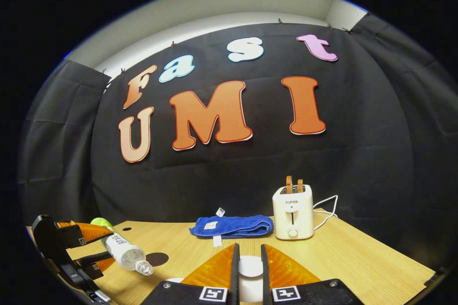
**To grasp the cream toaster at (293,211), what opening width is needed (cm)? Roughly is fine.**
roughly 11 cm

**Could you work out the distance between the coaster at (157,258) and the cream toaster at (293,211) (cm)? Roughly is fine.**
roughly 42 cm

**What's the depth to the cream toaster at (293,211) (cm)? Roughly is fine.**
roughly 39 cm

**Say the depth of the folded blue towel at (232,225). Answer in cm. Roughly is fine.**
roughly 51 cm

